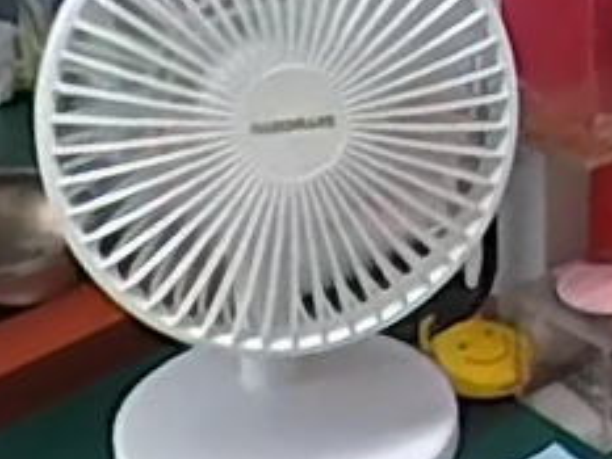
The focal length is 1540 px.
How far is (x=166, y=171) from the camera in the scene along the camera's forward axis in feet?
1.748

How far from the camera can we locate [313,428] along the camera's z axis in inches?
24.52

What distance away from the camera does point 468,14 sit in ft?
1.789

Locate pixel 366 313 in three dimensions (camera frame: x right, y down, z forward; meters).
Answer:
(0.022, 0.030, 0.560)

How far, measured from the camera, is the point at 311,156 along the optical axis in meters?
0.536

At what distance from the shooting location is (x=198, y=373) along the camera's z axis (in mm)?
643

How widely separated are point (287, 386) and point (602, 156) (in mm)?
162

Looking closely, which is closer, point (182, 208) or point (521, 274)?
point (182, 208)

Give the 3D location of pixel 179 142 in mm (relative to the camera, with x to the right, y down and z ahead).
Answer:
(-42, -29, 527)

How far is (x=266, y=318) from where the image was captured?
548 millimetres

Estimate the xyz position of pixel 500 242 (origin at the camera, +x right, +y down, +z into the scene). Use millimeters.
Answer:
(85, 6, 675)

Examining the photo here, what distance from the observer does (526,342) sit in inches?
25.91

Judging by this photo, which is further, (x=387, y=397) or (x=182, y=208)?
(x=387, y=397)

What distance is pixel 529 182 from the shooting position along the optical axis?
25.40 inches

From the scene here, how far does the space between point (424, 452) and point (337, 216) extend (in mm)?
112

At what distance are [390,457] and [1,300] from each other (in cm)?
20.3

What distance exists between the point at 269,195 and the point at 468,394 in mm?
163

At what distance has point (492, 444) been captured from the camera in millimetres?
624

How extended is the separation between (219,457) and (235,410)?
2.7cm
